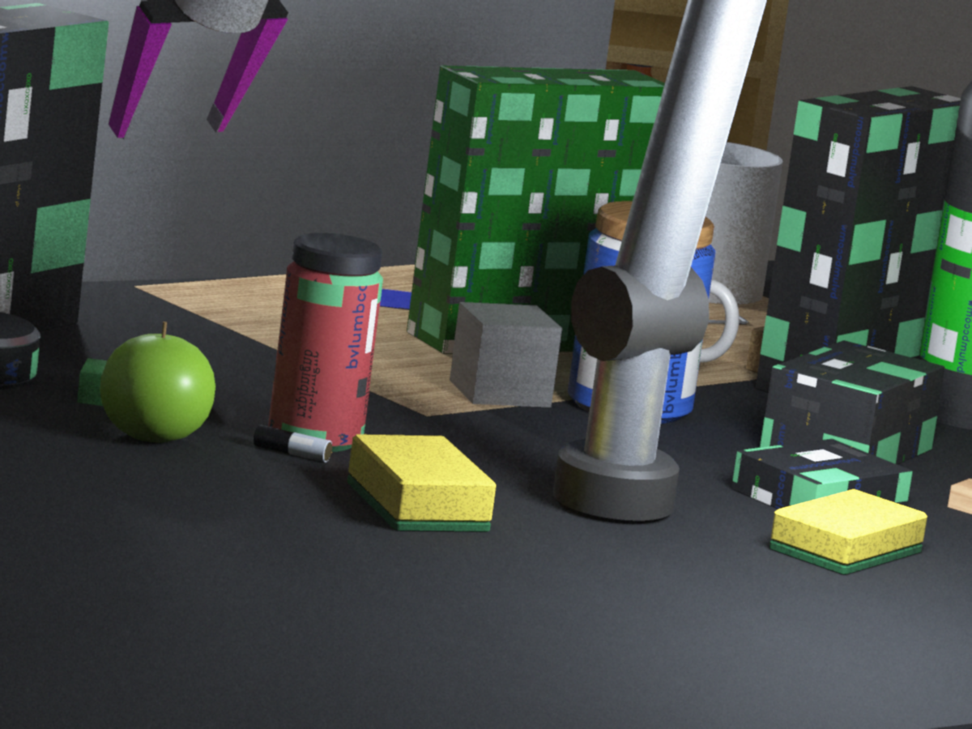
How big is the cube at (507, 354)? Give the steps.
True size ≈ 7.6 cm
Edge pixels: (454, 348), (557, 361)
Size in the image = √((557 - 454)² + (361 - 348)²) = 104 px
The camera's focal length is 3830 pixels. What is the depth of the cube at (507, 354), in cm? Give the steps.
Distance from the camera = focal length × true size / size in the image = 3830 × 7.6 / 104 = 279.9 cm
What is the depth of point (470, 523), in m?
2.362
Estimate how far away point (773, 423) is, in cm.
261.7
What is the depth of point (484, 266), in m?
2.765
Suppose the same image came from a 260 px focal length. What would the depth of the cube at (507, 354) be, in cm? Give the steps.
Distance from the camera = focal length × true size / size in the image = 260 × 7.6 / 104 = 19.0 cm
